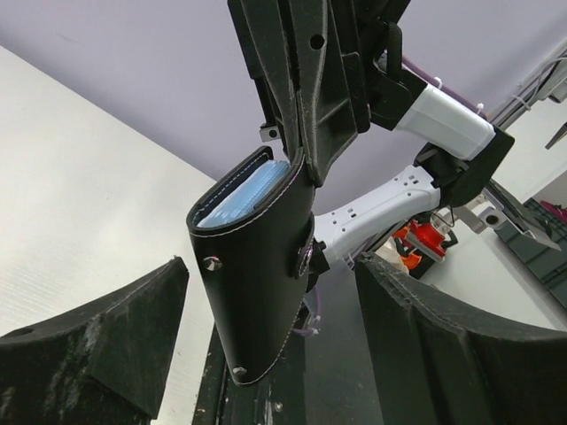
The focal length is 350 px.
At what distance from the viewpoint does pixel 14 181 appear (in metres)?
0.45

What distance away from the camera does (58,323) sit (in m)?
0.08

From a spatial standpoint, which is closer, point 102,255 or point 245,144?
point 102,255

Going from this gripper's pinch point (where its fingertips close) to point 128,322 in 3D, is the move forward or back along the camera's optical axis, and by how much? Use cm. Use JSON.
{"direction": "back", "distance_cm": 5.3}

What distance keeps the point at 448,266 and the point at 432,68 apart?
258.3 centimetres

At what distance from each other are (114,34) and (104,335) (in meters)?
0.73

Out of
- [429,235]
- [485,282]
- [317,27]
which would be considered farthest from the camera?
[485,282]

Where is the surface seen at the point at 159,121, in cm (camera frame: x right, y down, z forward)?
(-26.9, -20.3, 73.7)

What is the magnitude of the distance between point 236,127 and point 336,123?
1.858 ft

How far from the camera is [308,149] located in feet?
0.58

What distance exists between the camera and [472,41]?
0.65m

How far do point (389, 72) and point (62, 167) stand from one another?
47.7cm

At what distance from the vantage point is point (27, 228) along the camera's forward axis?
411mm

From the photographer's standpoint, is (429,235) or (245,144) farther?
(429,235)

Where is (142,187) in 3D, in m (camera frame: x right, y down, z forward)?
(-0.250, -0.051, 0.601)

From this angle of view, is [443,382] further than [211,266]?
No

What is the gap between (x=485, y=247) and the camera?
2.72 m

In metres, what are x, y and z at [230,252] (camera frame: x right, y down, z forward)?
(-0.020, 0.013, 0.129)

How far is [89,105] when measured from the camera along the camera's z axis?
68.0 centimetres

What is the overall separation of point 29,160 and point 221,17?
407 mm

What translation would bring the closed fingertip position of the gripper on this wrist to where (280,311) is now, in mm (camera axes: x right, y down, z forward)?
(4, 26, 15)

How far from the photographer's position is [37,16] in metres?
0.63

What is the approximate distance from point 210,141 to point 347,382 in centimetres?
54.9

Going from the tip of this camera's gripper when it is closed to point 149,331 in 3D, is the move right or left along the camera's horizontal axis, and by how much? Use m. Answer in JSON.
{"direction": "left", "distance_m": 0.037}

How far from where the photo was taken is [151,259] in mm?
498

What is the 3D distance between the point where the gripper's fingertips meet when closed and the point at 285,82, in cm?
9.9

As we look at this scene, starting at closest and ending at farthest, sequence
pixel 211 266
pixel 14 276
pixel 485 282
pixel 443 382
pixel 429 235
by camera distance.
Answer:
pixel 443 382 → pixel 211 266 → pixel 14 276 → pixel 429 235 → pixel 485 282
